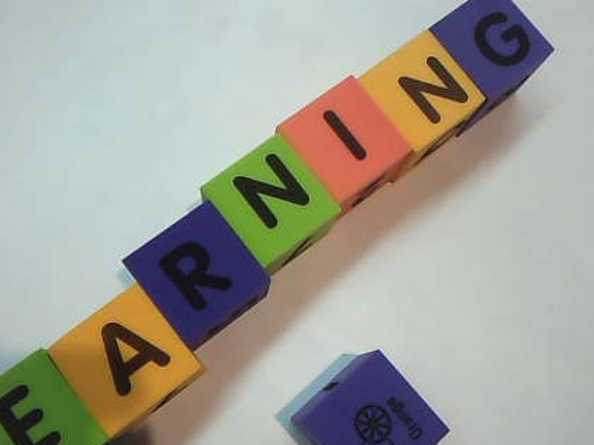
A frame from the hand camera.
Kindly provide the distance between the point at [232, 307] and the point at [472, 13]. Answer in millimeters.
204
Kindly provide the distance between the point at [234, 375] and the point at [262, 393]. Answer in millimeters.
18
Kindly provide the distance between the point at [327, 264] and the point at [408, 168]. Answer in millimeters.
72
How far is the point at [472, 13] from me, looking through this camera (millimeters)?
351
